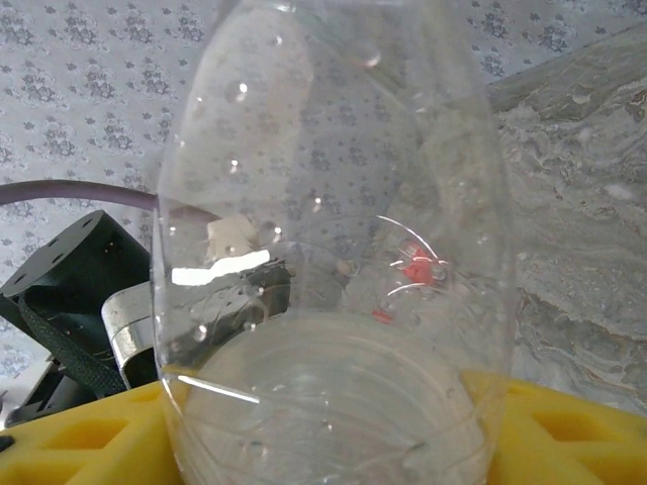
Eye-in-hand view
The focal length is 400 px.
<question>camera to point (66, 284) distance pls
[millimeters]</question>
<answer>around 181mm</answer>
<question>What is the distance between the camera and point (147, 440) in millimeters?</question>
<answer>around 71mm</answer>
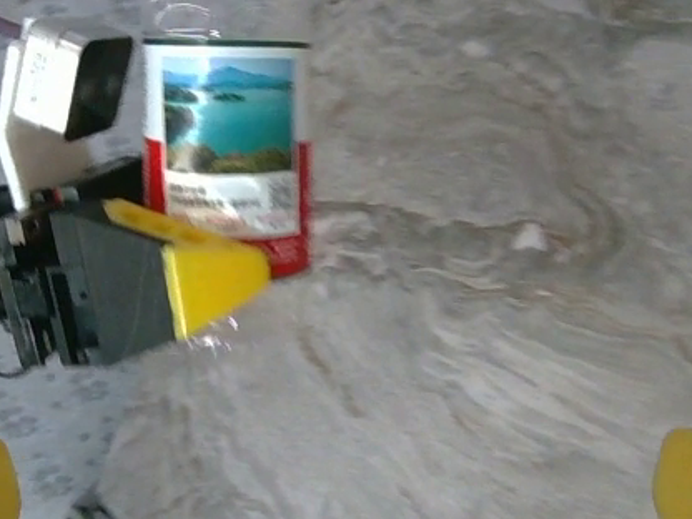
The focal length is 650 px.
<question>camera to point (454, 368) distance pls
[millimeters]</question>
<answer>around 396mm</answer>
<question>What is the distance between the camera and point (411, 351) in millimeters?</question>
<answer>around 428mm</answer>
